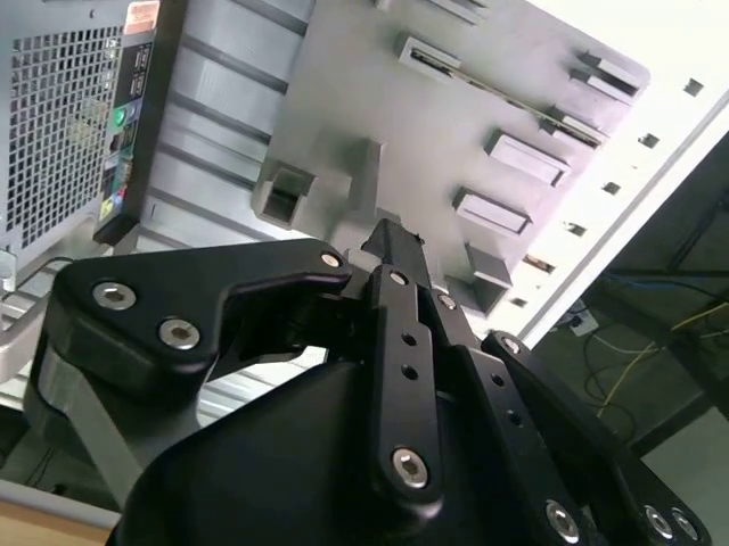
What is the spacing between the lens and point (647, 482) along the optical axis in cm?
8.9

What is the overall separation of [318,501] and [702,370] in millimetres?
1567

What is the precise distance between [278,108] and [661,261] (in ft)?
4.214

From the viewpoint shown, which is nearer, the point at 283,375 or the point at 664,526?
the point at 664,526

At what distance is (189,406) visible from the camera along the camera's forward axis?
0.247 feet

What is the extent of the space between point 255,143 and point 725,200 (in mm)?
1298

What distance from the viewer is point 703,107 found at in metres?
0.306

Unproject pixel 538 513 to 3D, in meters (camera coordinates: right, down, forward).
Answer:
(0.026, 0.036, 0.065)

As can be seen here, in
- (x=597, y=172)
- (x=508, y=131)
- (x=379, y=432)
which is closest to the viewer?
(x=379, y=432)

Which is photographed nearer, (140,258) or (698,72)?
(140,258)

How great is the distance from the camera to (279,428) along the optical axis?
0.070m

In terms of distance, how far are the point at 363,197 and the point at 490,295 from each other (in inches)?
6.46

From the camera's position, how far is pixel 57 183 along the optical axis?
0.798 ft

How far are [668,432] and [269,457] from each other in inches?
80.71

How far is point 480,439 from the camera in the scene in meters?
0.083

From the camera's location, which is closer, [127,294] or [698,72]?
[127,294]

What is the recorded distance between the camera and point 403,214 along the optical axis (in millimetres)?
349

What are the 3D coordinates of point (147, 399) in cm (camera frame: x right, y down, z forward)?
(-3.4, 2.1, 7.1)

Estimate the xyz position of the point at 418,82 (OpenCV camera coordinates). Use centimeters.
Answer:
(3.7, -12.4, 29.8)

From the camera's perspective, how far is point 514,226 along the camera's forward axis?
341 millimetres

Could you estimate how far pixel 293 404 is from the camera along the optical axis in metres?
0.076

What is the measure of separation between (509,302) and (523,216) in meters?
0.093

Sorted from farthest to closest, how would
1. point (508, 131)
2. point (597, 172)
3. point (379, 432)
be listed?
point (597, 172)
point (508, 131)
point (379, 432)
